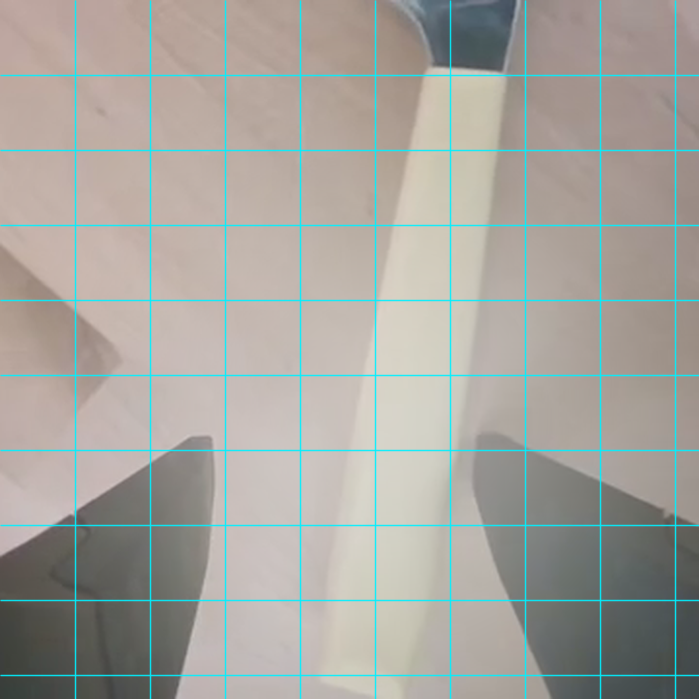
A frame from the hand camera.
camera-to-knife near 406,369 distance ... 0.079 m
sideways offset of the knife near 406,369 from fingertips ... right 0.005 m
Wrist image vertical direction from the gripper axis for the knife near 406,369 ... up
